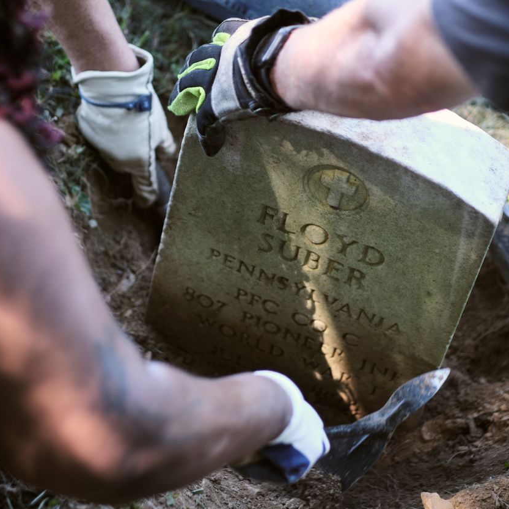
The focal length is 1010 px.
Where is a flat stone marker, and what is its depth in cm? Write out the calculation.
Location: (329, 247)
Edges: (150, 301), (506, 195)
Size in pixels = sqrt((506 - 150)**2 + (301 - 195)**2) = 371 px
True size ~ 36.6 cm
Distance = focal length * true size / size in pixels = 1010 * 36.6 / 371 = 99.6 cm
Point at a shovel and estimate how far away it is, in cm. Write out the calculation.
Location: (362, 433)
Edges: (253, 478), (447, 377)
Size in pixels = sqrt((447 - 253)**2 + (478 - 377)**2) = 219 px
True size ~ 20.1 cm
Distance = focal length * true size / size in pixels = 1010 * 20.1 / 219 = 92.7 cm
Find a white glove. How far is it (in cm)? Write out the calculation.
Location: (126, 123)
Edges: (108, 71), (153, 203)
Size in pixels = sqrt((153 - 108)**2 + (203 - 71)**2) = 139 px
True size ~ 15.2 cm
Distance = focal length * true size / size in pixels = 1010 * 15.2 / 139 = 110.4 cm
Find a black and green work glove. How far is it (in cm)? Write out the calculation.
Location: (234, 76)
Edges: (197, 135), (286, 11)
Size in pixels = sqrt((286 - 197)**2 + (135 - 11)**2) = 153 px
True size ~ 13.3 cm
Distance = focal length * true size / size in pixels = 1010 * 13.3 / 153 = 87.8 cm
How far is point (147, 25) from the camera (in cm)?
131.0
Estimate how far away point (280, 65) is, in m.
0.826
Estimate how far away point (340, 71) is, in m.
0.761
